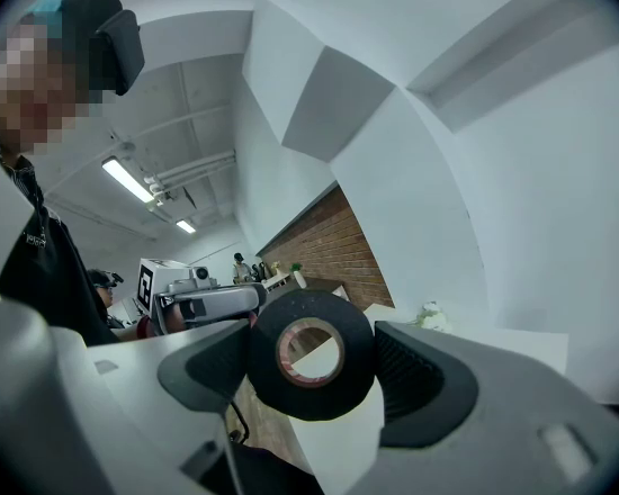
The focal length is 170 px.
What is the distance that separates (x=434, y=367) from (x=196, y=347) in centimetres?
9.1

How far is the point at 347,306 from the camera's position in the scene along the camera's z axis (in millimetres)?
92

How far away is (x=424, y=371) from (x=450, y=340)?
0.063ft

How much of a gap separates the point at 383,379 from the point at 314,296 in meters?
0.061

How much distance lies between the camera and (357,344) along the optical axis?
82 mm

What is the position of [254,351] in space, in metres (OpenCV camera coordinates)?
(-0.030, 0.056, 0.082)

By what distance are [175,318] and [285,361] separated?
177mm

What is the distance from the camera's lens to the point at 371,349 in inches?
3.20

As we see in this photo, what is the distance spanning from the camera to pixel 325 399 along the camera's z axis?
74 millimetres

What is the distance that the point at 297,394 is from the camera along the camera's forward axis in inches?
2.96

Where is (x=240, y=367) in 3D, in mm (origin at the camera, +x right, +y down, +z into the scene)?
(-39, 66, 80)

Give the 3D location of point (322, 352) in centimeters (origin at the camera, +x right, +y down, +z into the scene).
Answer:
(4.6, 39.2, 57.5)

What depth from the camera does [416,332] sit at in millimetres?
69

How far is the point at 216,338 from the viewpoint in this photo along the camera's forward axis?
0.224 ft

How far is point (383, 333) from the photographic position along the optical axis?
77mm

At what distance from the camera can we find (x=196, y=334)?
6.7cm

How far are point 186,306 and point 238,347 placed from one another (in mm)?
141
